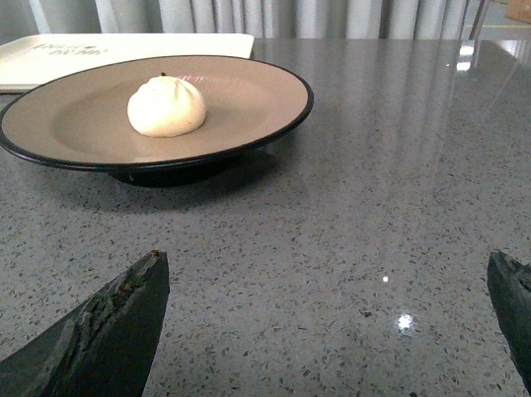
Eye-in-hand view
Prompt: Need the left-right offset of the plate at (68, 123) wrt the fingertips. Answer in a sentence.
Response: The off-center distance of the plate at (68, 123) from the gripper centerline is 17.7 cm to the left.

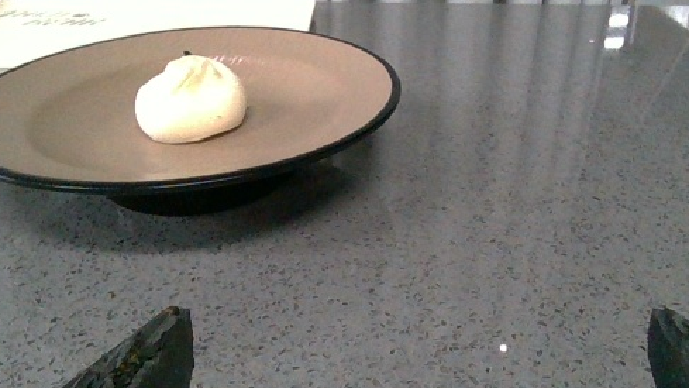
Prompt: Need the left-right offset of the plate at (50, 124) wrt the fingertips. Answer in a sentence.
Response: The off-center distance of the plate at (50, 124) from the gripper centerline is 17.7 cm to the left.

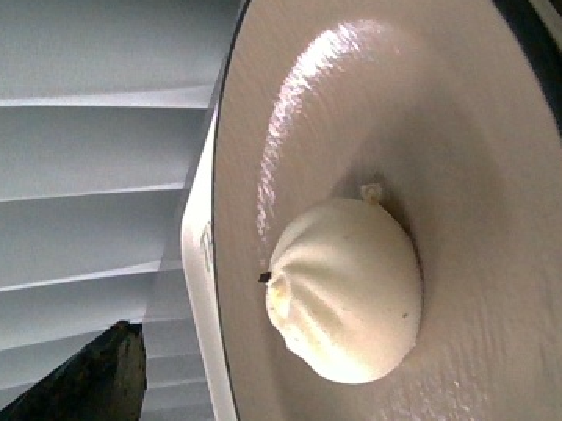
Prompt: Need the left-right offset of the plate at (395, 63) wrt the fingertips. Answer in a sentence.
Response: The off-center distance of the plate from the gripper centerline is 1.0 cm to the right.

